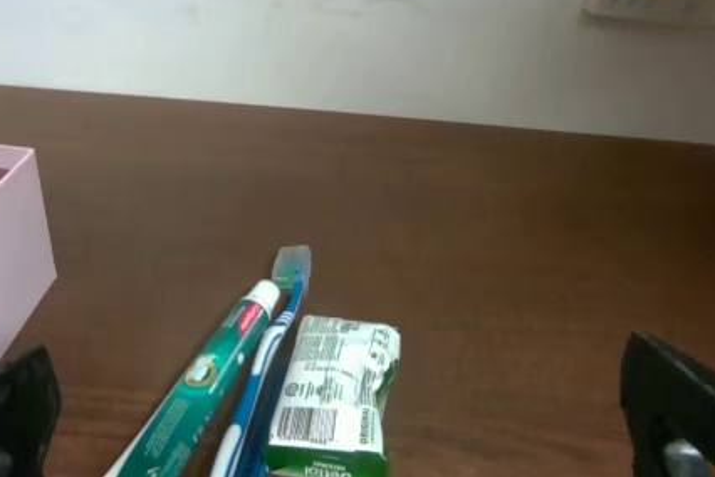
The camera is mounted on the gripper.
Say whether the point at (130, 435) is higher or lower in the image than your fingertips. lower
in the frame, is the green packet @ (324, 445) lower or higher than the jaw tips lower
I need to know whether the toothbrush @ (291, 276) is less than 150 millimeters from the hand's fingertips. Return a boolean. false
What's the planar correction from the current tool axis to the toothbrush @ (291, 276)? left 0.7 inches, then down 5.3 inches
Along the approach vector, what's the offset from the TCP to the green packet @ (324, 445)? 3.6 inches
